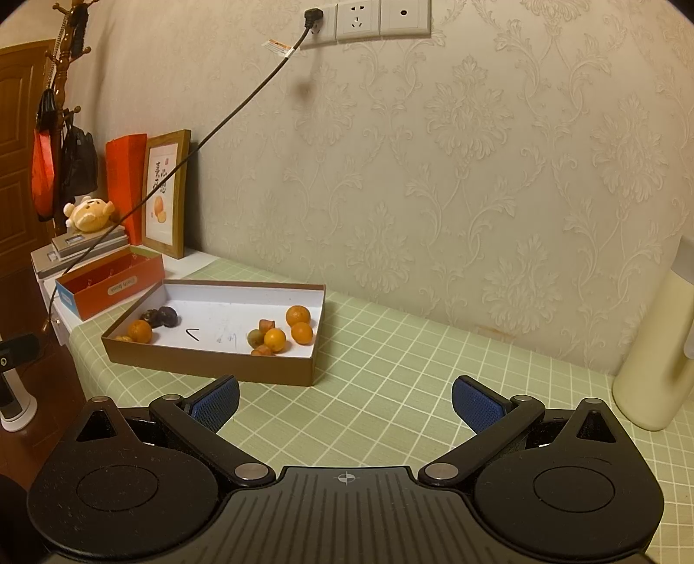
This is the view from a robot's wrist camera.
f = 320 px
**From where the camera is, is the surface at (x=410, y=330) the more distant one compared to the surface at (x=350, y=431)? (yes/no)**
Yes.

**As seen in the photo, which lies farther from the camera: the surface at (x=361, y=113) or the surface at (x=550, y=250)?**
The surface at (x=361, y=113).

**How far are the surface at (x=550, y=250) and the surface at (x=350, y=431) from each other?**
Approx. 15.1 inches.

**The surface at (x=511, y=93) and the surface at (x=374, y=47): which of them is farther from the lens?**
The surface at (x=374, y=47).

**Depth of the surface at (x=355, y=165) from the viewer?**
Approx. 20.8 inches.

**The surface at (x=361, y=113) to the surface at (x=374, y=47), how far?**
Approx. 4.9 inches.

